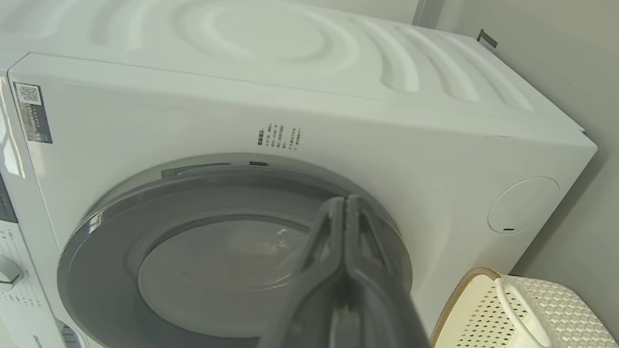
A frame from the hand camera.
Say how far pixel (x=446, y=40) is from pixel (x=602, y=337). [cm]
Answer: 54.2cm.
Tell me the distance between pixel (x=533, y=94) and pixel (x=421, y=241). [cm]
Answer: 30.0cm.
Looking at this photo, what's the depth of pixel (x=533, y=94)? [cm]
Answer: 58.6cm.
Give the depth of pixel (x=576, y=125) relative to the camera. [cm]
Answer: 51.7cm.
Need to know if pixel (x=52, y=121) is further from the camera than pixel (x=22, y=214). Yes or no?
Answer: No.
